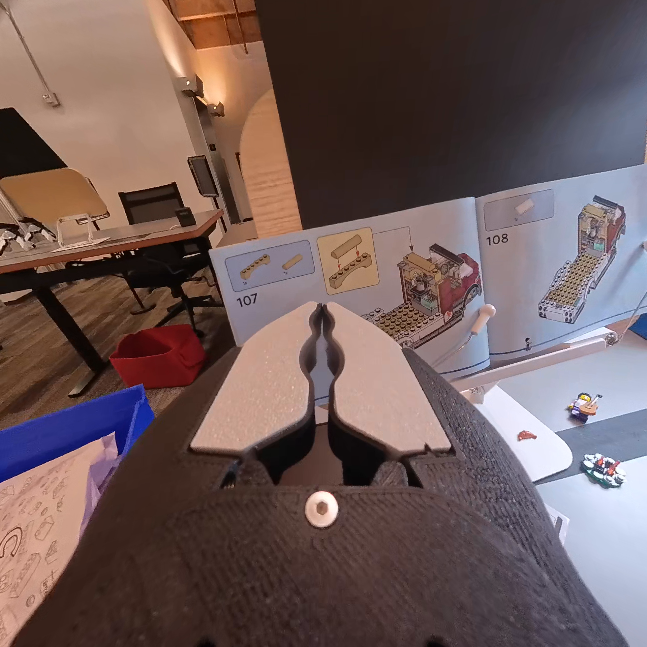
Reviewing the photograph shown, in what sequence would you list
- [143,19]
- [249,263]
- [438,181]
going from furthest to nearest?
[143,19], [438,181], [249,263]

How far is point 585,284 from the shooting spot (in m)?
0.223

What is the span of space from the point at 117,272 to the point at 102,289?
292.0 centimetres

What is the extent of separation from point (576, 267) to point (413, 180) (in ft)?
0.502

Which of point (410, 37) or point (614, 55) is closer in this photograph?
point (410, 37)

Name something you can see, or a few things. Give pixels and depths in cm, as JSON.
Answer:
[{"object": "red bin", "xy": [157, 357], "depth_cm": 153.2}, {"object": "brown desk", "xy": [115, 241], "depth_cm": 133.2}, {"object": "dark panel", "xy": [455, 105], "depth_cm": 18.1}]

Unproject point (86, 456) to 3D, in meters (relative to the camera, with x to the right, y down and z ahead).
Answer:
(-0.268, 0.150, 0.306)

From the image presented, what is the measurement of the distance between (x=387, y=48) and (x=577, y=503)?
16.41 inches

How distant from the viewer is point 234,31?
4.826 metres

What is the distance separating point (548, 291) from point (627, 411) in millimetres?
277

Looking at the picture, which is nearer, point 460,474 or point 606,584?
point 460,474

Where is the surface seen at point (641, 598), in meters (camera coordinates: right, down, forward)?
(0.245, 0.212, 0.209)

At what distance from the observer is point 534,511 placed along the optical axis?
54mm

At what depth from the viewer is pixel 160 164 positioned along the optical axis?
3.568 meters

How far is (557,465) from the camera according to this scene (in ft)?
0.969

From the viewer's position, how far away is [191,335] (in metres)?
1.740

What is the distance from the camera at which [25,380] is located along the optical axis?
1.984m

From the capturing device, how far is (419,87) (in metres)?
0.175
